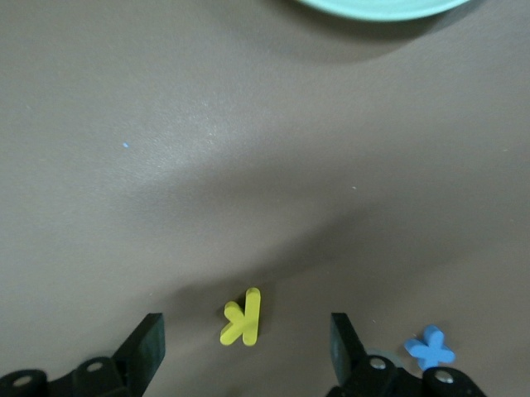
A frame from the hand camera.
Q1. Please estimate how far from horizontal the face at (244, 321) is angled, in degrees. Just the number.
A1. 1

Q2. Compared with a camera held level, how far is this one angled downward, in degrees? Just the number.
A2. 83

